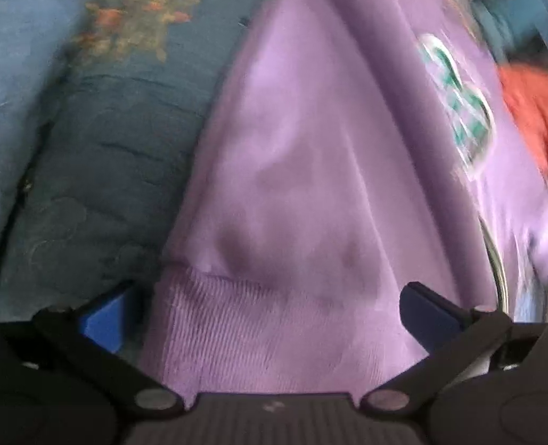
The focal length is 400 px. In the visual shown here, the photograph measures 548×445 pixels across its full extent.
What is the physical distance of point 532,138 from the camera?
1.691 feet

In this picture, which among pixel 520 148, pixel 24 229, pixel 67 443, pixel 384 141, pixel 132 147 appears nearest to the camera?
pixel 67 443

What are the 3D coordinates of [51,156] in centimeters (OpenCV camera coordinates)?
(-9.6, -2.7, 15.1)

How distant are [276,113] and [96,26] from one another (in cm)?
10.1

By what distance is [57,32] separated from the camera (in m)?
0.14

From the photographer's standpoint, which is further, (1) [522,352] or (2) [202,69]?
(2) [202,69]

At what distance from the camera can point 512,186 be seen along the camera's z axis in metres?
0.36

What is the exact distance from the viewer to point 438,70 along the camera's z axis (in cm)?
30.7

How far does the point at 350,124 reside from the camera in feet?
0.73

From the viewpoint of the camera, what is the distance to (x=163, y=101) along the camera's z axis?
0.18m

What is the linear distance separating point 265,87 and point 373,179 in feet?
0.28

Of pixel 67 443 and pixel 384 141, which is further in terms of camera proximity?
pixel 384 141

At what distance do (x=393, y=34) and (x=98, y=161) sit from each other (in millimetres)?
204

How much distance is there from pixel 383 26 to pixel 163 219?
0.636ft

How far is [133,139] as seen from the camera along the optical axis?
0.566 ft

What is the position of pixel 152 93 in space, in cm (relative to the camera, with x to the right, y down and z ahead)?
(-6.0, -6.2, 18.2)

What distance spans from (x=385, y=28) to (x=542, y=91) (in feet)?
1.49

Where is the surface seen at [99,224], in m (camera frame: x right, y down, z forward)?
(-0.074, 0.002, 0.159)

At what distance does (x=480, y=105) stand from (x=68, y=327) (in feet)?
1.31

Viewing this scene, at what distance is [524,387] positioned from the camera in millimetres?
59

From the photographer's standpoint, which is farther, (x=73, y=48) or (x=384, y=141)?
(x=384, y=141)

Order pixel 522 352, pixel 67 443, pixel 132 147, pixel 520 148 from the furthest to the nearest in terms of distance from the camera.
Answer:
1. pixel 520 148
2. pixel 132 147
3. pixel 522 352
4. pixel 67 443

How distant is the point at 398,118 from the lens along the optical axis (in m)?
0.25
